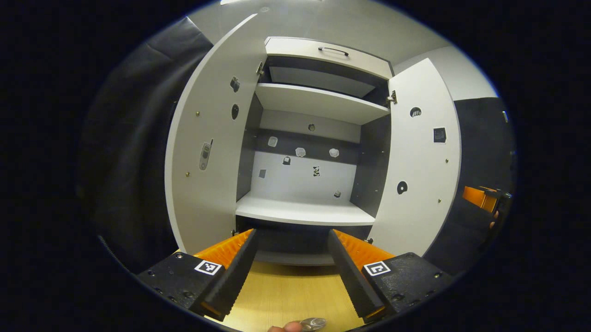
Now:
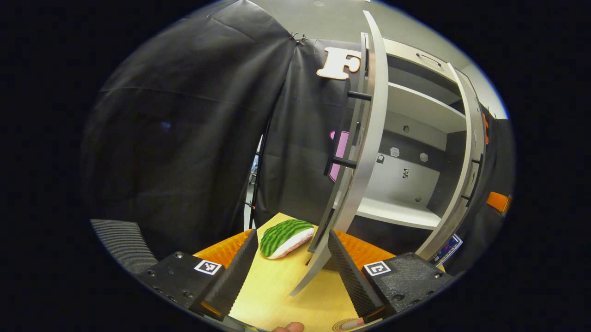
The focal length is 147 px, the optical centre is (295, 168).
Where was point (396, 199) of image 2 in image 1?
[311, 198]
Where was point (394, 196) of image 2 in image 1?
[307, 195]
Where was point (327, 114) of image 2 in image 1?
hidden
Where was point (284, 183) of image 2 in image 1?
hidden
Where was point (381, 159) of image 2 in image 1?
[287, 161]
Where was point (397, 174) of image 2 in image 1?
[306, 173]
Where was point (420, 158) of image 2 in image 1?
[330, 154]
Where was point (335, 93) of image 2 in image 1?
hidden
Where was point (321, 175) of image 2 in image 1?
hidden
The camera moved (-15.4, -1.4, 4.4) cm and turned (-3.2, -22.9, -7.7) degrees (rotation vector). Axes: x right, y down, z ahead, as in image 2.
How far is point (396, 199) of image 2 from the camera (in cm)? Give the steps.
Match in image 1: (311, 198)
Lens distortion: too large to triangulate
Depth by eye ≈ 54.4 cm
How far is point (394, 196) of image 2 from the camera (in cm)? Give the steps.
Match in image 1: (307, 195)
Lens distortion: too large to triangulate
Depth by eye ≈ 54.9 cm
